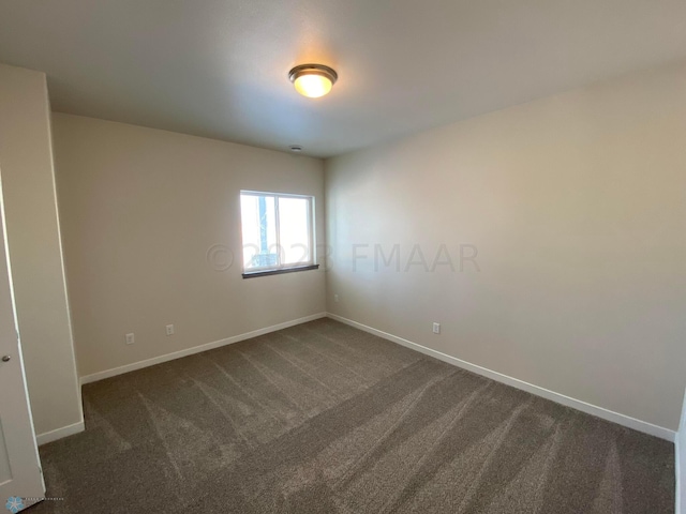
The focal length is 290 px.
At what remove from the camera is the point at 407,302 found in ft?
11.8

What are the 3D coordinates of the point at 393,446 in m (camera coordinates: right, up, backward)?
(0.35, -1.29, -2.01)

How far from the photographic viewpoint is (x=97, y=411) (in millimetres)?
2420

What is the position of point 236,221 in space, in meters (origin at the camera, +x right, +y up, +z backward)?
(-1.35, 0.46, -3.74)

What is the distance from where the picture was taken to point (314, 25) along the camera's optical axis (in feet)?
4.90

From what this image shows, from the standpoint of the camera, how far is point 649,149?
77.6 inches

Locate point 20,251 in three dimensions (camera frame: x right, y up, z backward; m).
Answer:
(-2.09, 0.04, -1.91)

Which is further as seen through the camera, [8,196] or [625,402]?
[625,402]

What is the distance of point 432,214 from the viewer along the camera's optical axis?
3.23 metres

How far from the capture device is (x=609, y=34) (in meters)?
1.58

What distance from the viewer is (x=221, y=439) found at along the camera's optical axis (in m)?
2.10

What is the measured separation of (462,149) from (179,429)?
3.44 metres

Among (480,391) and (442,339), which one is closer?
(480,391)

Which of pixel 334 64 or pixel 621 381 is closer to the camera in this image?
pixel 334 64

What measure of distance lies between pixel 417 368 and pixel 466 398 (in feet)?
2.04

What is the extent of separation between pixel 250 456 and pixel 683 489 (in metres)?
2.39

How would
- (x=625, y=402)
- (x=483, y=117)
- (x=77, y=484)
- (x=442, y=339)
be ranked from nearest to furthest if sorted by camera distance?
(x=77, y=484), (x=625, y=402), (x=483, y=117), (x=442, y=339)

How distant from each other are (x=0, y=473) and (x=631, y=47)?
4.17m

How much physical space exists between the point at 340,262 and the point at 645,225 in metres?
3.27

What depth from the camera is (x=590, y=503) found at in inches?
62.8

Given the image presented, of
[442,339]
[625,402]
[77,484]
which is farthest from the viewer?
[442,339]

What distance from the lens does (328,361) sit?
3.29 meters

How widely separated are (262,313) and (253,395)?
1.54 m
